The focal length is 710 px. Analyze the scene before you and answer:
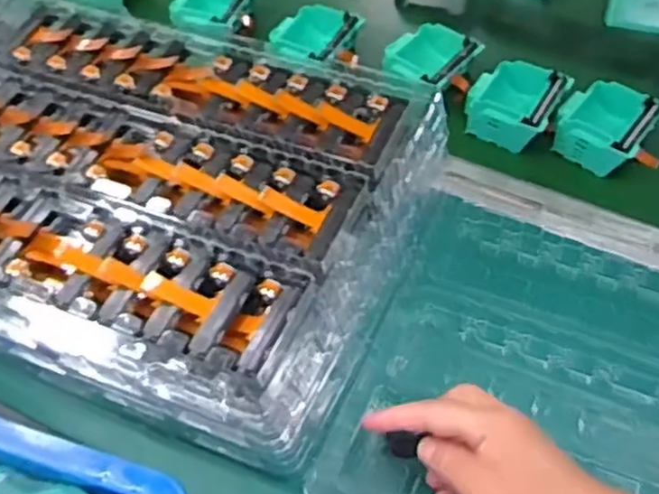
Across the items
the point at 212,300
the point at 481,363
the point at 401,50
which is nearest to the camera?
the point at 212,300

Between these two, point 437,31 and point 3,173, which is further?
point 437,31

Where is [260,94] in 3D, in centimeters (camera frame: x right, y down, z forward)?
(-4.8, -11.3, 53.6)

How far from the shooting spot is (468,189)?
582 mm

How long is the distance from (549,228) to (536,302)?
0.204 feet

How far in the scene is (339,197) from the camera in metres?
0.480

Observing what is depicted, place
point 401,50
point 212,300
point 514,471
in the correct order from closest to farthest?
point 514,471 < point 212,300 < point 401,50

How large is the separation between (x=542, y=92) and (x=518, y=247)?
0.165 meters

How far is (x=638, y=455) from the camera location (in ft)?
1.468

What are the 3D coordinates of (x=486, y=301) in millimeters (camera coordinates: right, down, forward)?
(120, 41, 527)

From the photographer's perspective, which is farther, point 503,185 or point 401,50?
point 401,50

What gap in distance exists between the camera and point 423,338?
516 millimetres

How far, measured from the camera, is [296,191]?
489 millimetres

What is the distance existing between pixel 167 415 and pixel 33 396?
0.400 feet

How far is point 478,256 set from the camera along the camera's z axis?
1.814 feet

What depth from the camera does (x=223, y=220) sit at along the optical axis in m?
0.487

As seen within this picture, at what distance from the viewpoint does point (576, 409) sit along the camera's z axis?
474 mm

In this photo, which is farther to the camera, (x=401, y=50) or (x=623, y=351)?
(x=401, y=50)

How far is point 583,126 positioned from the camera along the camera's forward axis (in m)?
0.583

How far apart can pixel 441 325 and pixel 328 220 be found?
0.124 m

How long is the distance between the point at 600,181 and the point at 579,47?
6.82 inches

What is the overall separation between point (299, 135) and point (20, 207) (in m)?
0.195

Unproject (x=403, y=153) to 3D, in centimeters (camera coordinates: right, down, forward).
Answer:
(5.5, -6.7, 50.3)
